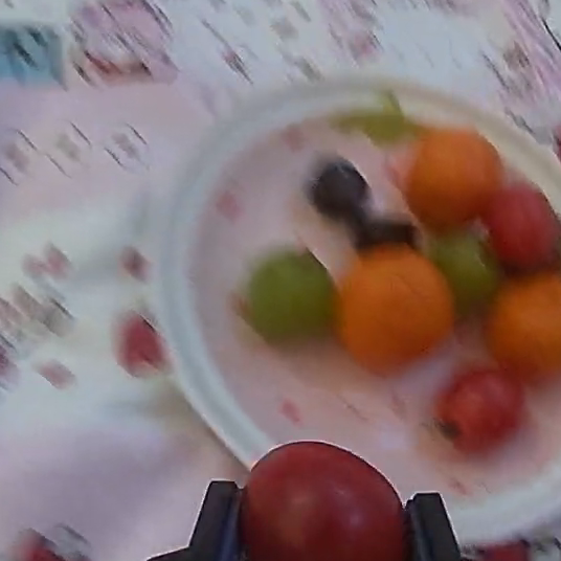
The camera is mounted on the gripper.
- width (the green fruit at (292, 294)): 1.3 inches
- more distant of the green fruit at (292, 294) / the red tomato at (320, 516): the green fruit
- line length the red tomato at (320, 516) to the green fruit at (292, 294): 4.8 inches
